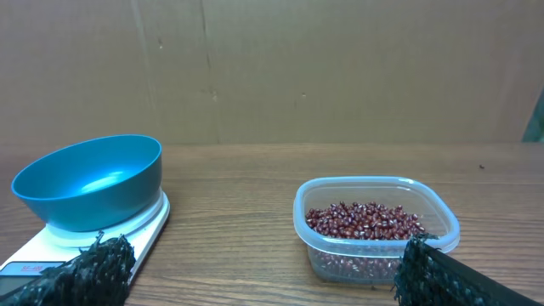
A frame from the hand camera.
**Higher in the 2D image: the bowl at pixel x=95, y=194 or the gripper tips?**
the bowl at pixel x=95, y=194

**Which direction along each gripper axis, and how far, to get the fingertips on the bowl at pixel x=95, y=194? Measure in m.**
0.186 m to the left, 0.091 m down and 0.173 m forward

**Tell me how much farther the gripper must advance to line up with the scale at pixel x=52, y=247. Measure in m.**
0.176 m

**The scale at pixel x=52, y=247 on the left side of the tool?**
yes

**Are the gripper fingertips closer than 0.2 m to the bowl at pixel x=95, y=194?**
no

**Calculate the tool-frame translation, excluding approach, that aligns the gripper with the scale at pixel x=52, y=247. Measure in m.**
0.261 m to the left and 0.169 m down

